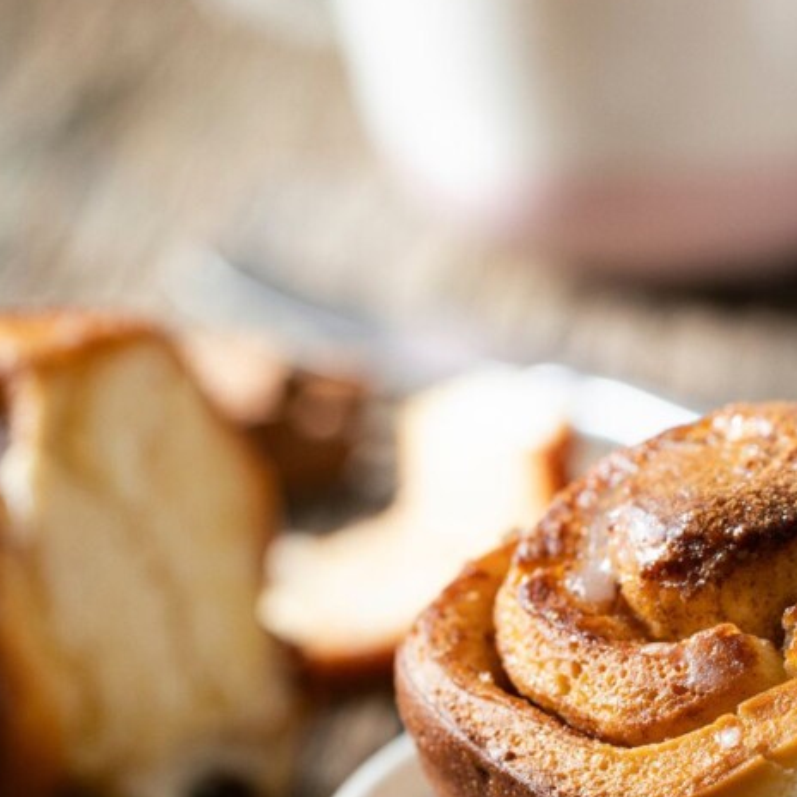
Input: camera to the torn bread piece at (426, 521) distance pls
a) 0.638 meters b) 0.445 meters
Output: a) 0.638 meters
